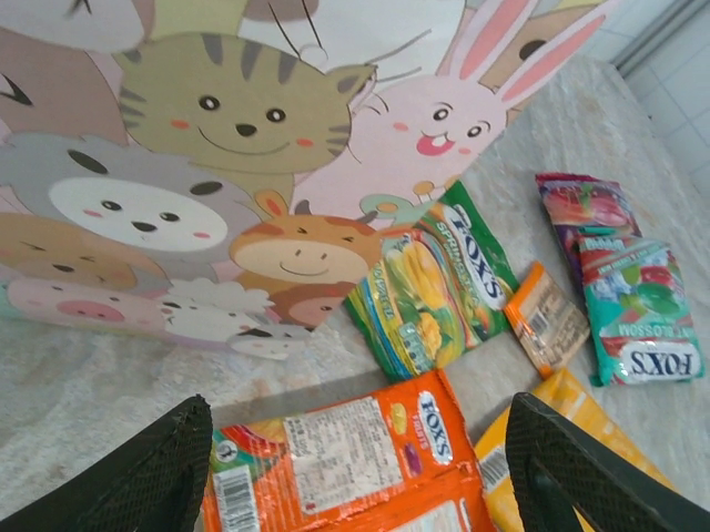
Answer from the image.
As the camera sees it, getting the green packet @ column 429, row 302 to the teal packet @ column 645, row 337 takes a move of 207mm right, 38mm down and 81mm forward.
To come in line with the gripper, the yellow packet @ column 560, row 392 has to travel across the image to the left.
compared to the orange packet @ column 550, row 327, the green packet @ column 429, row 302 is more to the left in this shot.
